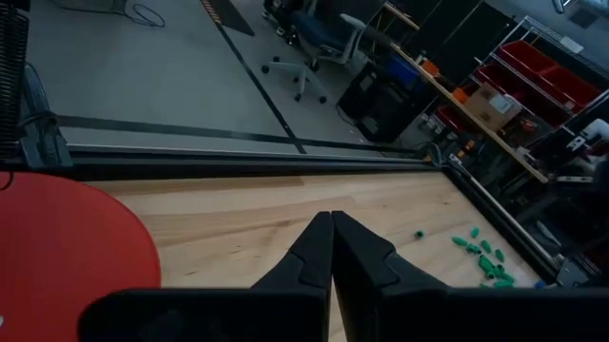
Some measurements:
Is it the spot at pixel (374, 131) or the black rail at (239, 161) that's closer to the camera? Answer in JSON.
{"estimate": "black rail at (239, 161)"}

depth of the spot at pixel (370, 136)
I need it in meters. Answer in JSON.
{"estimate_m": 3.130}

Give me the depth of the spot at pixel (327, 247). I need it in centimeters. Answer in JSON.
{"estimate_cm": 7.6}

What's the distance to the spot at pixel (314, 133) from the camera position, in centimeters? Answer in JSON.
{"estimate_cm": 255.7}

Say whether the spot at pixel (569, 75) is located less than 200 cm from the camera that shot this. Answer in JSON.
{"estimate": false}

